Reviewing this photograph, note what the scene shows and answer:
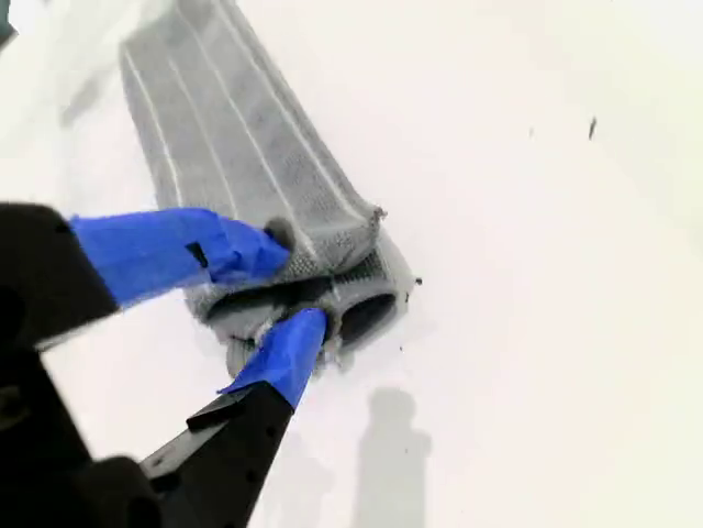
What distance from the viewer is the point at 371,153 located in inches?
9.10

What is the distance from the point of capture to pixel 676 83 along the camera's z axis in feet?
0.56

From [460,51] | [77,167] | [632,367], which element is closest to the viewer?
[632,367]

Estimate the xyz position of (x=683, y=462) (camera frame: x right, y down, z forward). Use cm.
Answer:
(9.2, 5.6, 13.8)

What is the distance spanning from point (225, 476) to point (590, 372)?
4.83 inches

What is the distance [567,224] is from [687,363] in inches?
2.26

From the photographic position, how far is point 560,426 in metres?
0.16

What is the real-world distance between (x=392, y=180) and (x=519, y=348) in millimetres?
91

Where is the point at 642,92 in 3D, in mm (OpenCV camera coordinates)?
(101, -60, 176)

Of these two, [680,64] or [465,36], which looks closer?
[680,64]

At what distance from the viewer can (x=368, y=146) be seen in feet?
0.77

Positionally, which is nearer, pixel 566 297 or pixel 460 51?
pixel 566 297

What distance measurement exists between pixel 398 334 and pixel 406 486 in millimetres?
55

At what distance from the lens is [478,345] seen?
0.18 metres

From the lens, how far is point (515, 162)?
0.634 ft

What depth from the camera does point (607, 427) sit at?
0.496 ft

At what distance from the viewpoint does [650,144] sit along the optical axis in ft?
0.56

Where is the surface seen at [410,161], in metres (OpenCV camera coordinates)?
(0.024, -0.045, 0.218)

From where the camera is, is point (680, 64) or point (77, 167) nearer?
point (680, 64)

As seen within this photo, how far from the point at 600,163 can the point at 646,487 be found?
0.11 meters

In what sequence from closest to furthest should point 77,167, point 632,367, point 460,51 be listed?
point 632,367, point 460,51, point 77,167

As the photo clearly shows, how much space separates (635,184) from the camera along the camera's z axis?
0.17 m

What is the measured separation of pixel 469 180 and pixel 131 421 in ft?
0.68
